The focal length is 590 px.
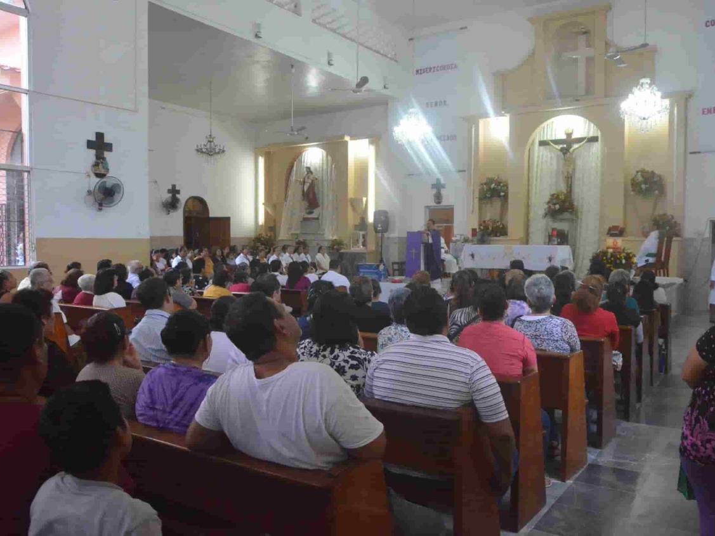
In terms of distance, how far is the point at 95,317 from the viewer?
7.93 feet

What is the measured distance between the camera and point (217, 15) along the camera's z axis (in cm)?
1012

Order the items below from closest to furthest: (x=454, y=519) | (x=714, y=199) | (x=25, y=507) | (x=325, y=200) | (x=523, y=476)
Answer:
(x=25, y=507)
(x=454, y=519)
(x=523, y=476)
(x=714, y=199)
(x=325, y=200)

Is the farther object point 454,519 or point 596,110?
point 596,110

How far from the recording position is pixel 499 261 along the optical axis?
11.4 metres

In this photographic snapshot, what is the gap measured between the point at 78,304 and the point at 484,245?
832 centimetres

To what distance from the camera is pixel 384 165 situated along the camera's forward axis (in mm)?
15392

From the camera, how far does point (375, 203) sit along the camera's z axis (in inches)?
617

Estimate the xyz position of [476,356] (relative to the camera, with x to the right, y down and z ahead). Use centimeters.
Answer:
(46, 34, 231)

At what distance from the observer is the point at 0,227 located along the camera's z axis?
818 cm

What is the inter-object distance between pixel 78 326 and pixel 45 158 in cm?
432

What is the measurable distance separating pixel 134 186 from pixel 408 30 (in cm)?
851

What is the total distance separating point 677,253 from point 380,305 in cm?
874

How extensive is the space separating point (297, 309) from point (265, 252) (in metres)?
8.90

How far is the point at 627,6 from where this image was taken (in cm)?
1207

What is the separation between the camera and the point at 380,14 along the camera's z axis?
44.8ft

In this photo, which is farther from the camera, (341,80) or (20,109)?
(341,80)

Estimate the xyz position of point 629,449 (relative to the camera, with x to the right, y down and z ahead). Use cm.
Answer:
(178, 119, 388)

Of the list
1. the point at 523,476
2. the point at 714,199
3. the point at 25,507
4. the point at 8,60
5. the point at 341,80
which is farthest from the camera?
the point at 341,80

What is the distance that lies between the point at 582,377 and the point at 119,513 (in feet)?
9.51

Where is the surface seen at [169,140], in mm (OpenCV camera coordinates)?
(-4782, -3237, 15005)

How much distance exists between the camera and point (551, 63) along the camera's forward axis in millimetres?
13056

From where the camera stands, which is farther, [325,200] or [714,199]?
[325,200]
